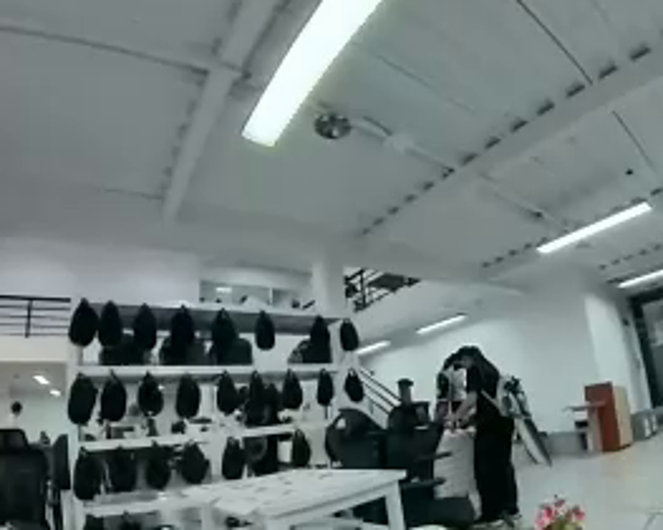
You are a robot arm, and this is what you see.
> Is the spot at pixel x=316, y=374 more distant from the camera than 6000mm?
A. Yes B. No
B.
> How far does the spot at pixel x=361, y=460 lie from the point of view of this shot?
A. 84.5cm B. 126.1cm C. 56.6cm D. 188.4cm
D.
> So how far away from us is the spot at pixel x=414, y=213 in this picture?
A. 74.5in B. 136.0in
B.
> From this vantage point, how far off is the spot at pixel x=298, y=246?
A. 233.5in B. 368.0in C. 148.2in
C.
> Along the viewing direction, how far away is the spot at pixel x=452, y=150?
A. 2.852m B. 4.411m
A.
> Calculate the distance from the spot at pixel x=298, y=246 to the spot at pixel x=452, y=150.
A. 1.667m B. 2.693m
A.
